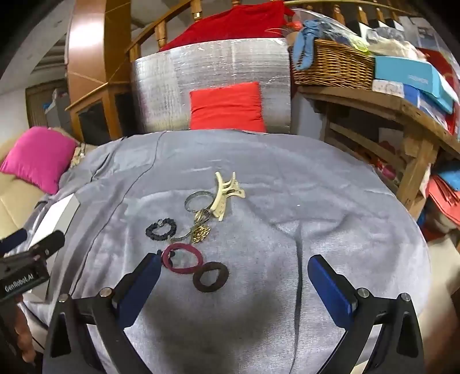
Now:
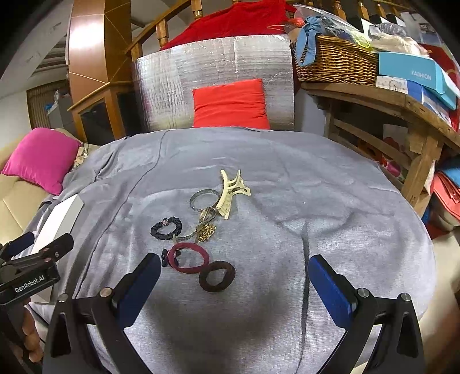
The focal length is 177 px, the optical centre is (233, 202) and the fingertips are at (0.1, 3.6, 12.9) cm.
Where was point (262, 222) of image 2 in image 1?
[256, 224]
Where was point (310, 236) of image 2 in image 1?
[304, 238]
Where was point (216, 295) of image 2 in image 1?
[210, 295]
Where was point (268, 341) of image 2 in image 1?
[262, 341]
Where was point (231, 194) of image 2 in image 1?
[226, 196]
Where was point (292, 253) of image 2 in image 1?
[285, 254]
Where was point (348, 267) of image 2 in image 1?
[341, 268]
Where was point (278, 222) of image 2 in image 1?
[272, 224]
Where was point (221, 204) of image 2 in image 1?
[215, 206]
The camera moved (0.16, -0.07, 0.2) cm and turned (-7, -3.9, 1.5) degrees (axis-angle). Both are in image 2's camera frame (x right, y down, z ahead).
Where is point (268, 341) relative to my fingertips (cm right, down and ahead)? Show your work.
In image 1: (262, 341)
Lens distortion: too large to triangulate
Depth ≈ 13.9 cm
Right of the camera ≈ 3.7 cm
Down from the camera ≈ 14.4 cm
From the fingertips = (right, down, depth) - fingertips = (3.7, 14.4, 13.9) - (0.1, 3.6, 12.9) = (3.6, 10.8, 1.0) cm
Is that point where the fingertips would close? no
